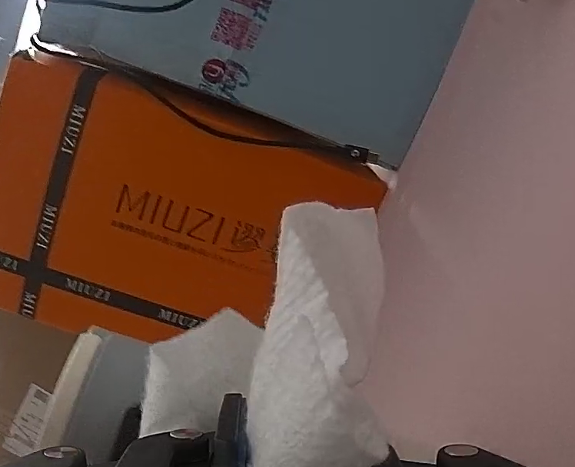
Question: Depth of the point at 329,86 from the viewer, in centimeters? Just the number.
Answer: 40.8

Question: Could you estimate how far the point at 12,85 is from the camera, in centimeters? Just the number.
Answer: 38.1

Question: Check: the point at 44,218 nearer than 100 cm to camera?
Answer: Yes.

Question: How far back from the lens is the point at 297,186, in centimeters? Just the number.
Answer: 43.6

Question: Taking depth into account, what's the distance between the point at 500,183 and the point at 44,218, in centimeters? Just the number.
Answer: 33.1

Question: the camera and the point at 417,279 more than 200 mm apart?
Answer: Yes.

